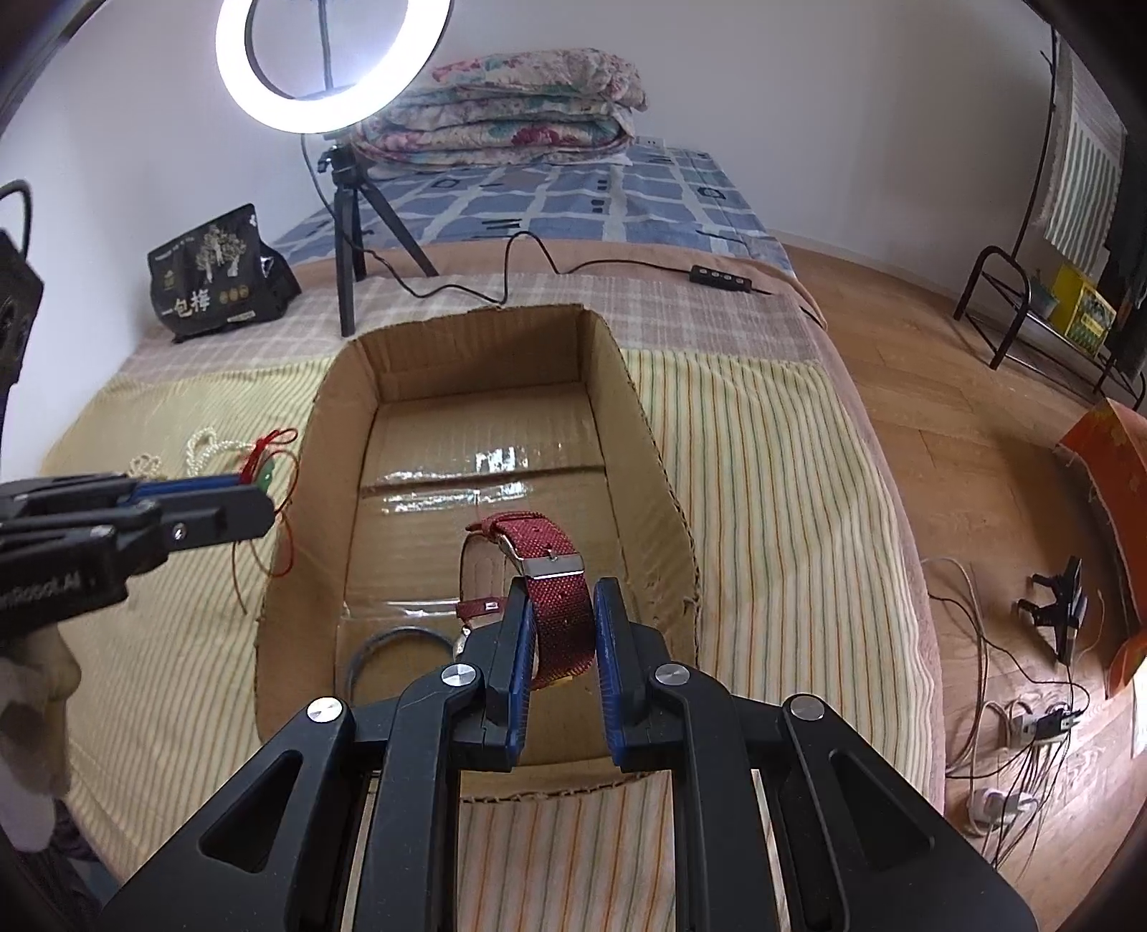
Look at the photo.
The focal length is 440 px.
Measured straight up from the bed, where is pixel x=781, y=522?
It's 0 mm up.
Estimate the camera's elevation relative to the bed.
The camera is at 207 mm.
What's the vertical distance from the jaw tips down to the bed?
The drop is 83 mm.
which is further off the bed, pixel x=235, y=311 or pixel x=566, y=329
It's pixel x=566, y=329.
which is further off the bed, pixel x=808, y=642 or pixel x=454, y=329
Pixel x=454, y=329 is higher.
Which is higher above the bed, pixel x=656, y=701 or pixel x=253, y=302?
It's pixel x=656, y=701.
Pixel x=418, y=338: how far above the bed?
It's 53 mm up.
